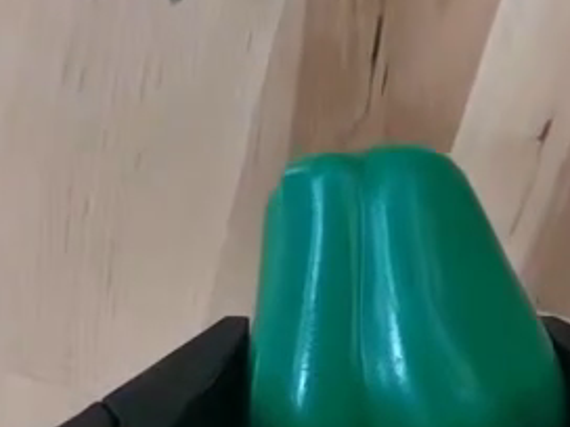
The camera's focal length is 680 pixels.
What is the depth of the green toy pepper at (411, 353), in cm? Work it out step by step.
Actual span ≈ 4.0 cm
Edges: (248, 353), (554, 353)
Apparent span = 554 - 248 = 306 px
Distance = focal length × actual span / apparent span = 680 × 4.0 / 306 = 8.9 cm
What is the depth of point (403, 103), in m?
0.150
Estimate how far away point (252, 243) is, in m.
0.156
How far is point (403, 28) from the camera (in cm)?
14.6
